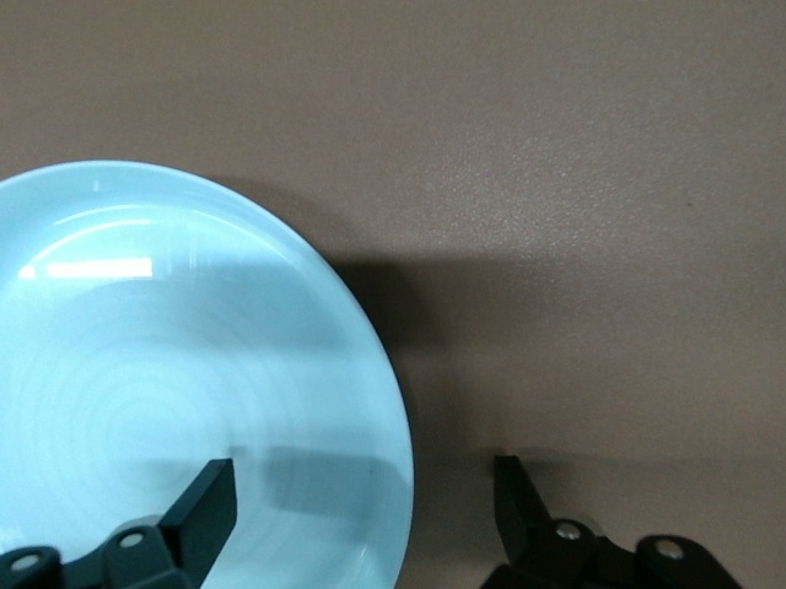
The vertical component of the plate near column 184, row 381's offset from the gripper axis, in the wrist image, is 3.2 cm up.
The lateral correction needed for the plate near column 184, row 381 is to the left.
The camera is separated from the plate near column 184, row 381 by 15.8 cm.
